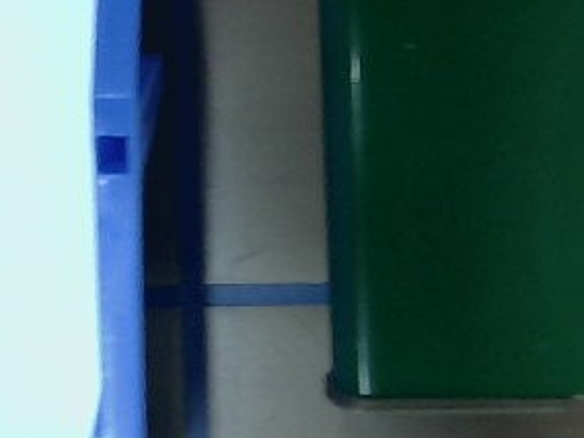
more distant of the spot at x=70, y=332 / the spot at x=365, y=142: The spot at x=70, y=332
depth order the spot at x=515, y=225 vs the spot at x=469, y=422 - farther: The spot at x=469, y=422
front-most of the spot at x=208, y=412, the spot at x=358, y=179: The spot at x=358, y=179
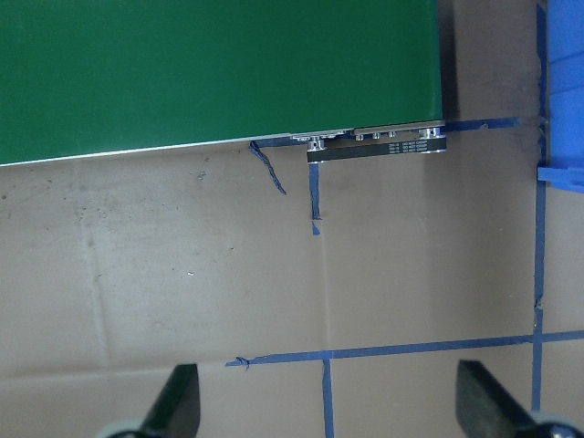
more distant of the spot at x=430, y=287 / the spot at x=160, y=141: The spot at x=430, y=287
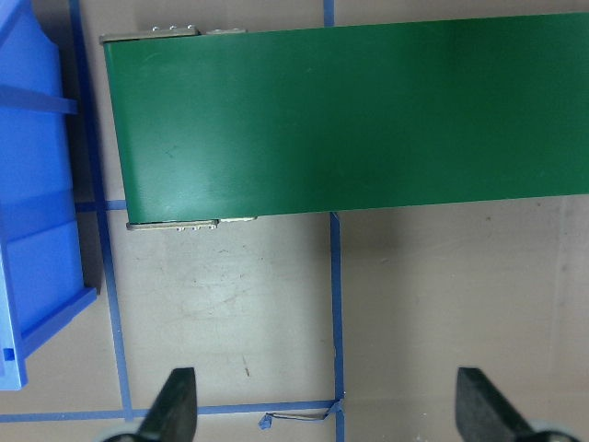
more distant of the spot at x=502, y=24 / the spot at x=253, y=295: The spot at x=253, y=295
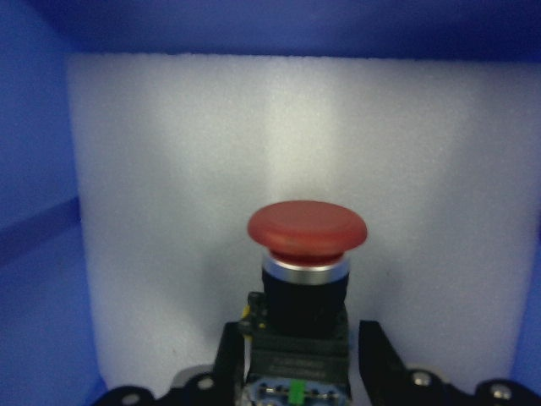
more distant of the spot at x=232, y=204 / the spot at x=233, y=367: The spot at x=232, y=204
